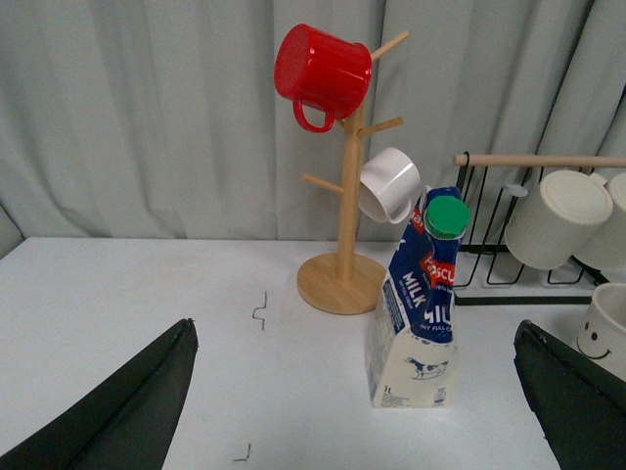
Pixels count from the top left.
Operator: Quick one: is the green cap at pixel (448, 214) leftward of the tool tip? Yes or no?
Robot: No.
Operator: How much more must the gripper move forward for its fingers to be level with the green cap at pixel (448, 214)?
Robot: 6.9 in.
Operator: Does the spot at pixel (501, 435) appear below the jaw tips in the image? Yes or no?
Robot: Yes.
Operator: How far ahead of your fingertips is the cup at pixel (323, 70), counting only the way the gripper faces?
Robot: 12.0 in.
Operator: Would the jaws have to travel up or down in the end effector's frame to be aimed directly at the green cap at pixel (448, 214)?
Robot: Down.
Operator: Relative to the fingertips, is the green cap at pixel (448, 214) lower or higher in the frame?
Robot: Higher.
